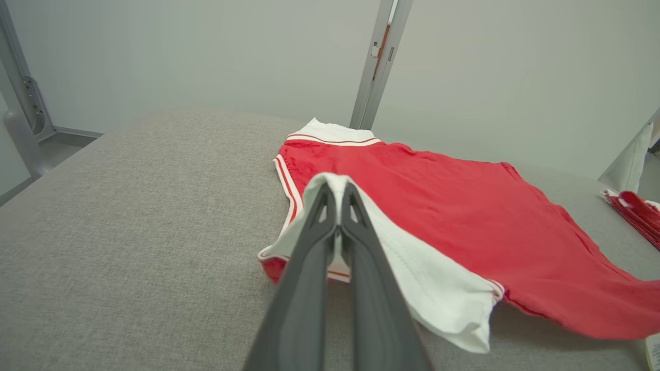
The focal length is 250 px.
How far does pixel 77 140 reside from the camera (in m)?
0.802

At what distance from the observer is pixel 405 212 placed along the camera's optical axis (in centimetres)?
29.5

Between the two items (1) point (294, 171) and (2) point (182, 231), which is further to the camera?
(1) point (294, 171)

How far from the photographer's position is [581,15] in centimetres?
62.3

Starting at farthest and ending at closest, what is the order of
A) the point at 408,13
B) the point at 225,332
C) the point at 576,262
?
1. the point at 408,13
2. the point at 576,262
3. the point at 225,332

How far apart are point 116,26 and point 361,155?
75.8 cm

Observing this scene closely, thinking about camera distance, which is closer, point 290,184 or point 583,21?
point 290,184

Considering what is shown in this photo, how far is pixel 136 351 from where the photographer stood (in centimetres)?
15.3

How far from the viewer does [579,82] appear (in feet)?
2.383

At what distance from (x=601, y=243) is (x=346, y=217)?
46.2 centimetres

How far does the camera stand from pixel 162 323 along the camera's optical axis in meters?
0.167

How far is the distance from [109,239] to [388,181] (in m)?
0.302

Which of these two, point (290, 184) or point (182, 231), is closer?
point (182, 231)

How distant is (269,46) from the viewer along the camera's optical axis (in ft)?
2.199

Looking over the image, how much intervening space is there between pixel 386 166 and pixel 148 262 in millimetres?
305

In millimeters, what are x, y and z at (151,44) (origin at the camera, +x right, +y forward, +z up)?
(-485, 659, 360)

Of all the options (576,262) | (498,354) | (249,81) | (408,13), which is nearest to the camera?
(498,354)

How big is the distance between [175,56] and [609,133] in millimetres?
1425

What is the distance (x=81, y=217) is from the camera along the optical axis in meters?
0.218

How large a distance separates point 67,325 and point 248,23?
2.277 ft

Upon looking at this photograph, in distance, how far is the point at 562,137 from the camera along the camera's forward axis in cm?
83.0

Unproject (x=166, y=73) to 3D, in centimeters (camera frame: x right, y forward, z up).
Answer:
(-46.8, 70.5, 29.6)

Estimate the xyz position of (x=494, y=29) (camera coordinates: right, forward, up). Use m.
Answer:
(0.437, 0.647, 0.392)
